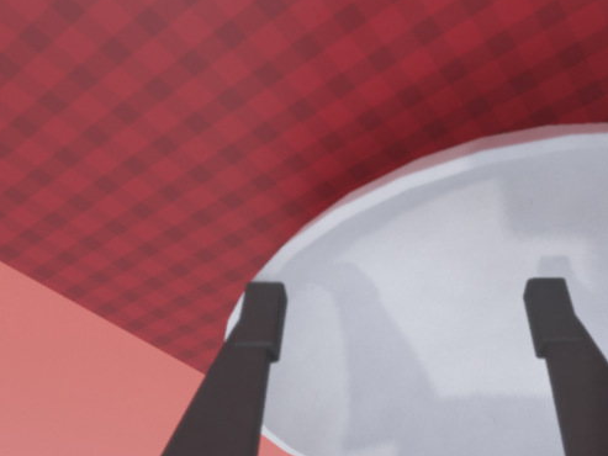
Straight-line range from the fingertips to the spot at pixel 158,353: 138 millimetres.
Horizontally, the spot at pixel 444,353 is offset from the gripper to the right.
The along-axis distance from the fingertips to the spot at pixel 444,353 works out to 37 millimetres.
